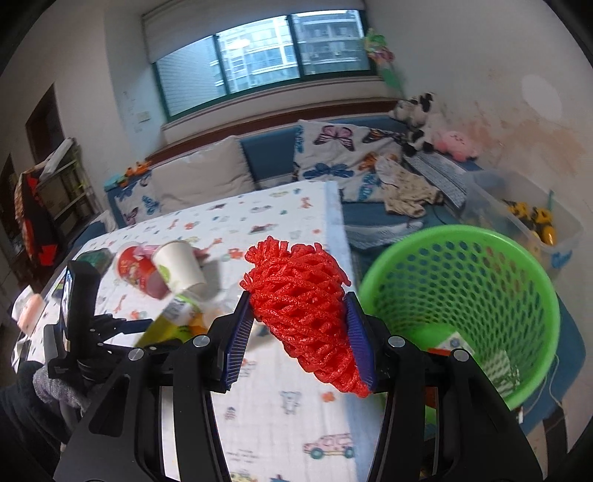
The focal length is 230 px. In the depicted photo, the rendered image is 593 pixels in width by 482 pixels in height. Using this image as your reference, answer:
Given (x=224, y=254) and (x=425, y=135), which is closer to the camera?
(x=224, y=254)

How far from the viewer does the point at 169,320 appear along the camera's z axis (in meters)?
0.233

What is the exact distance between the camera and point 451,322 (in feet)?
1.189

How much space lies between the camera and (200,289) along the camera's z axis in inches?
12.36

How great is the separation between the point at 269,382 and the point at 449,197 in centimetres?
94.8

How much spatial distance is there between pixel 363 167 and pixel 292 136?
42.9 cm

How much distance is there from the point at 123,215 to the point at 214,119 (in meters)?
1.105

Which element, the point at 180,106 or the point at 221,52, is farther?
the point at 180,106

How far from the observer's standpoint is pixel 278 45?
147.8 centimetres

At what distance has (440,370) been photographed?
0.195 feet

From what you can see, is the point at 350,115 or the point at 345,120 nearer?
the point at 345,120

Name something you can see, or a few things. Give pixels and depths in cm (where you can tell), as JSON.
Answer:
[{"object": "red foam net", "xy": [307, 315]}, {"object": "green basket", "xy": [478, 244], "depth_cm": 26.3}]

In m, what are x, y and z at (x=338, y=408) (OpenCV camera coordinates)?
(0.039, 0.163, 0.173)

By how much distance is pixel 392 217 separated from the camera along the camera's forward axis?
0.908 metres

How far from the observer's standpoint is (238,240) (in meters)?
0.441

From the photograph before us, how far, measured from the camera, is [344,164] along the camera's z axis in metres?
1.109

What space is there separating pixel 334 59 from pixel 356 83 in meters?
0.332

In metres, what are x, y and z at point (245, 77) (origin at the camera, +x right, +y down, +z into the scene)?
(-0.477, -1.462, 1.648)
